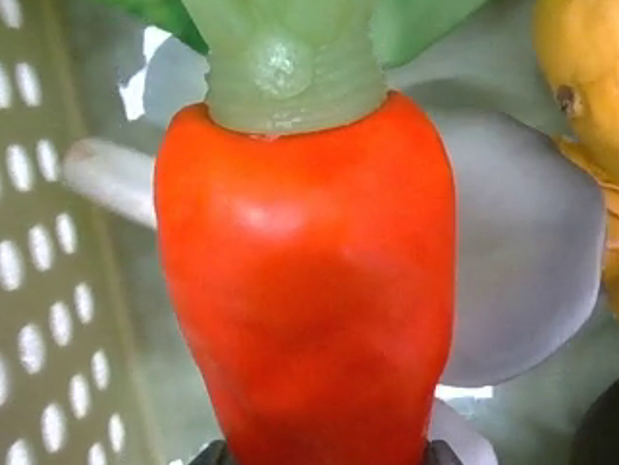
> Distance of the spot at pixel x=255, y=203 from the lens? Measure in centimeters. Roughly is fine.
About 9 cm.
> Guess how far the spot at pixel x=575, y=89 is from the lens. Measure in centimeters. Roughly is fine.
About 15 cm.
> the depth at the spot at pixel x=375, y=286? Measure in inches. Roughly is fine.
About 4 in.
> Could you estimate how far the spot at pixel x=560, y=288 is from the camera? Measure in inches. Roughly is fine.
About 6 in.
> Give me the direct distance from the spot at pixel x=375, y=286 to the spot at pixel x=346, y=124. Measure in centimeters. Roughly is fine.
About 2 cm.
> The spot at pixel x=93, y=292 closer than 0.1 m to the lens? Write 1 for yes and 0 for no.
0
